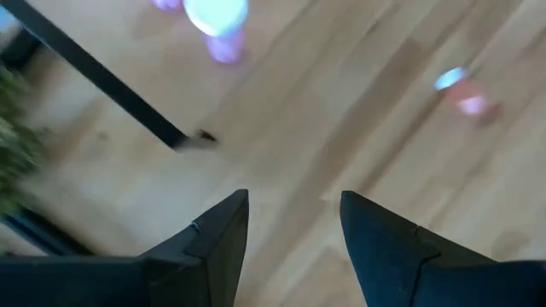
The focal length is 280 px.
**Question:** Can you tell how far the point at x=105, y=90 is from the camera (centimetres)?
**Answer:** 31.7 cm.

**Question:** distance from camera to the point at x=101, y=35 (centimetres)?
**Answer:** 31.3 cm.

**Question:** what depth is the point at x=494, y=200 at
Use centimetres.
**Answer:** 36.3 cm.

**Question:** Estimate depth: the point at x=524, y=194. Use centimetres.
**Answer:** 36.6 cm.

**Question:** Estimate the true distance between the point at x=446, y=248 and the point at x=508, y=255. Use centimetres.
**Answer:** 42.6 cm.

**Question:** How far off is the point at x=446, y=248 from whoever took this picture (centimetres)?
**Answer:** 6.3 cm.

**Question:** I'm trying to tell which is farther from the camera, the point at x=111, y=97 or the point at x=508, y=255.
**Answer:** The point at x=508, y=255.

